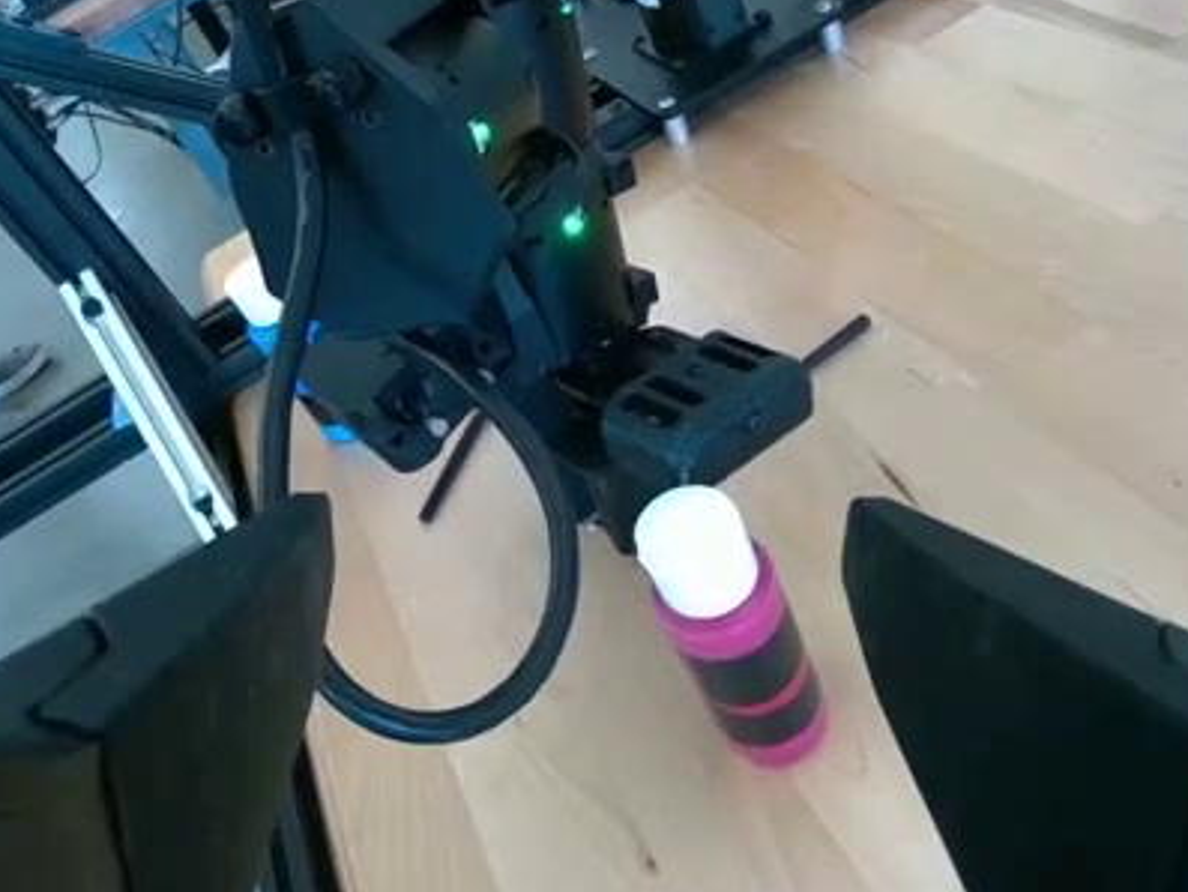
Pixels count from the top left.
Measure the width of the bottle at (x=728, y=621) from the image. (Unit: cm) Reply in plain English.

Width-wise, the bottle at (x=728, y=621) comes in at 3.1 cm.

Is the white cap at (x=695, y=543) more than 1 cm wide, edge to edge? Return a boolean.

true

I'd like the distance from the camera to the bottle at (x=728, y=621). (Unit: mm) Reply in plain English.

The z-distance from the camera to the bottle at (x=728, y=621) is 246 mm.

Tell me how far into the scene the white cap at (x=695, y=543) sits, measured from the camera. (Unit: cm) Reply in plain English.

The distance between the lens and the white cap at (x=695, y=543) is 23.7 cm.

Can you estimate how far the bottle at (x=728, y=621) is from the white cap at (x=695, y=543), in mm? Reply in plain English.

The white cap at (x=695, y=543) and the bottle at (x=728, y=621) sit about 26 mm from each other.

